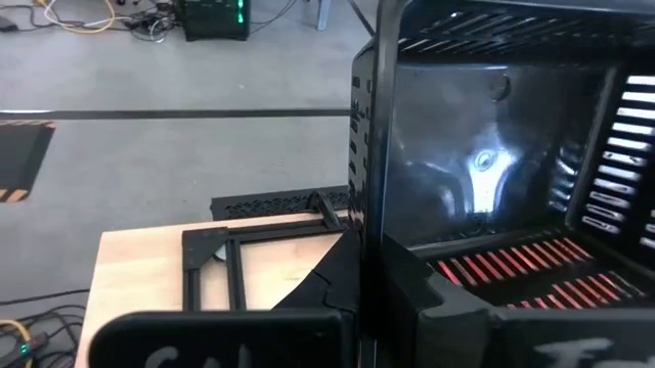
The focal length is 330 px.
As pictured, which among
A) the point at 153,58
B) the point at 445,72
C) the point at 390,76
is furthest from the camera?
the point at 153,58

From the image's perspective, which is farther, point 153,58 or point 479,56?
point 153,58

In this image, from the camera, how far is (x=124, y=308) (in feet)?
1.34

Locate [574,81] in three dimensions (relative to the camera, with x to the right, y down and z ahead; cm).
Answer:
(12.4, -5.4, 16.7)

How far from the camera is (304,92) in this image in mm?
2331

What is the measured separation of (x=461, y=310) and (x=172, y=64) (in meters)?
2.63

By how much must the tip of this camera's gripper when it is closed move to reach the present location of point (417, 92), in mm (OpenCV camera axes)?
(29, -62, 41)

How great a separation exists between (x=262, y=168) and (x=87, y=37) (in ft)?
5.69

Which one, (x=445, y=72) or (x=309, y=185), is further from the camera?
(x=309, y=185)

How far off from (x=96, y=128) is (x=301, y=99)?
1.20 m

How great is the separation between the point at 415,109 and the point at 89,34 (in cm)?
300.0

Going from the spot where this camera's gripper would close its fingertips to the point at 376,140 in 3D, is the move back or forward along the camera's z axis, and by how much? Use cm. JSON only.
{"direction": "back", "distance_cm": 3.3}

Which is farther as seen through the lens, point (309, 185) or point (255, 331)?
point (309, 185)

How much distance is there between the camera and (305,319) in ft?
0.12

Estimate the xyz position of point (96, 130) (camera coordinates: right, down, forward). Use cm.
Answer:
(-124.4, -30.4, 174.6)

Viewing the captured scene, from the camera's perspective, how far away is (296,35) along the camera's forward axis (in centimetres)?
289.7

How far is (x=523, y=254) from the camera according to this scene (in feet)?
0.60

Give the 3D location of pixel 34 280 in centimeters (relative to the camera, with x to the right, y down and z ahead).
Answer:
(-108.5, 34.2, 120.1)

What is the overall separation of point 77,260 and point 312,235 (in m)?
1.24

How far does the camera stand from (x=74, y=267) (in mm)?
1259

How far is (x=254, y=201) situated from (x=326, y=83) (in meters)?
1.77

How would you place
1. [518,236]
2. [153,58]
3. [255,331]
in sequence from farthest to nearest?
1. [153,58]
2. [518,236]
3. [255,331]

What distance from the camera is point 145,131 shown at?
1.80 metres

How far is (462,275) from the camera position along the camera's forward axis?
0.17 m

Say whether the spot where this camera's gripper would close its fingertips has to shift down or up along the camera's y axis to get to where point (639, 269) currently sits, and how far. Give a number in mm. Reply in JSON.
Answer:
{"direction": "down", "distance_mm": 25}

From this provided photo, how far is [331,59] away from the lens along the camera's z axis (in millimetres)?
2717

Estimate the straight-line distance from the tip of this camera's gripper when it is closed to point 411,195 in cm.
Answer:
6.5
